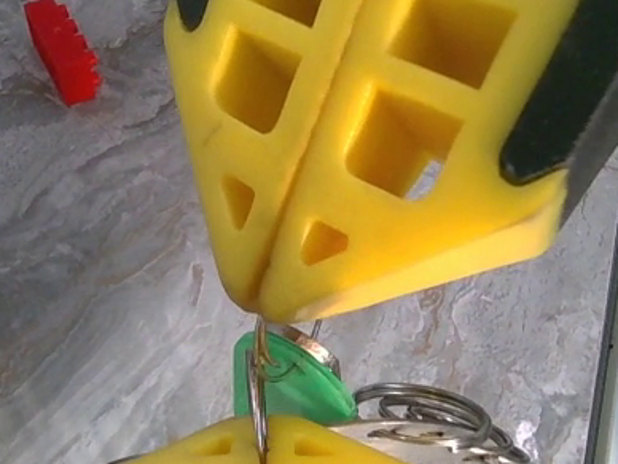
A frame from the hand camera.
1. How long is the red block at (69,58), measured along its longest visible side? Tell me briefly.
I'd guess 70 millimeters.
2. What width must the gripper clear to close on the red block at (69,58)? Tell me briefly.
Best guess: 28 millimeters.
